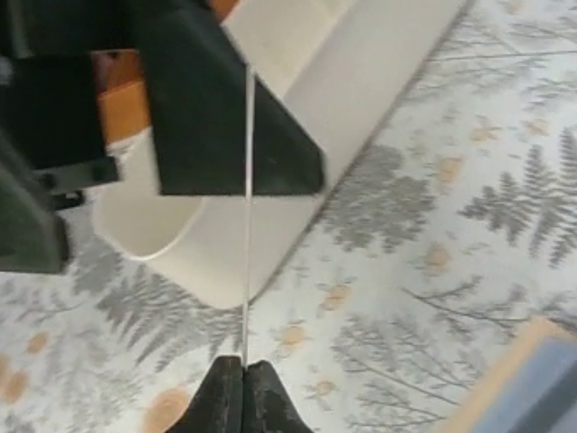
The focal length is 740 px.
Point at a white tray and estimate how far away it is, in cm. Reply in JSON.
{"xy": [340, 21], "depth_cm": 40.9}
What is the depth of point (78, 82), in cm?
25.3
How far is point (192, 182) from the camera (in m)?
0.243
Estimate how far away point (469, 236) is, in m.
0.390
